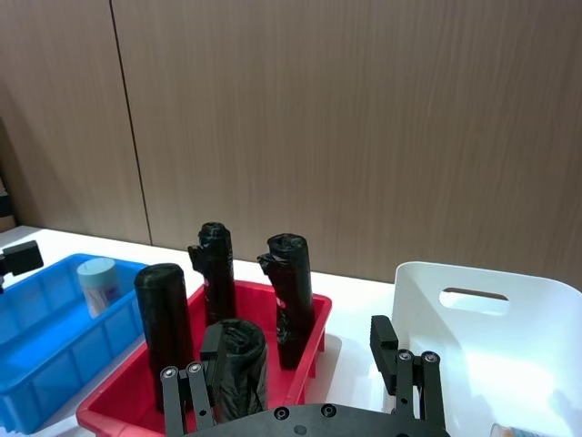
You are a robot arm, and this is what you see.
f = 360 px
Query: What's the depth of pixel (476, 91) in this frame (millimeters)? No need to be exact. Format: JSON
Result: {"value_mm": 477}
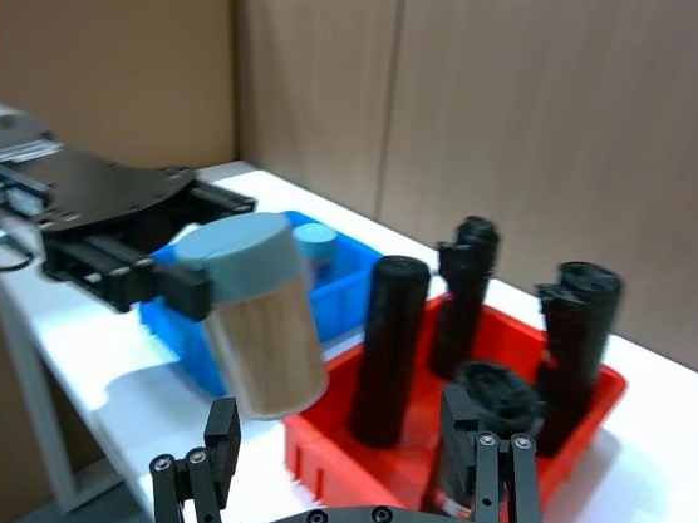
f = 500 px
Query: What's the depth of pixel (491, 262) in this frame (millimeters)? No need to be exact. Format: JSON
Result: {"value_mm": 428}
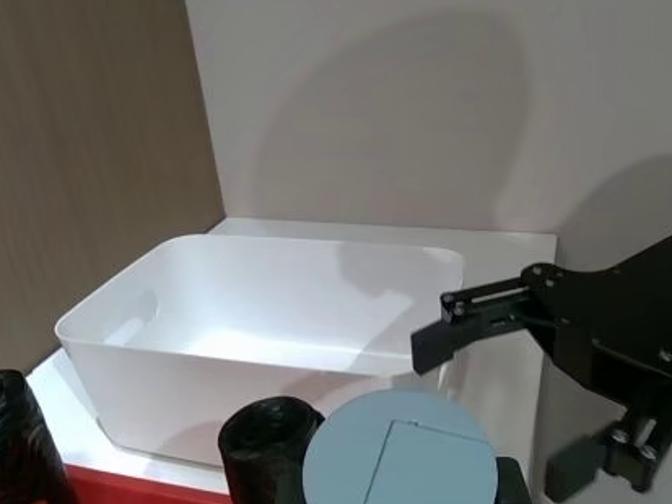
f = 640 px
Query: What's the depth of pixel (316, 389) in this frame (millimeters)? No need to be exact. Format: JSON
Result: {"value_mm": 422}
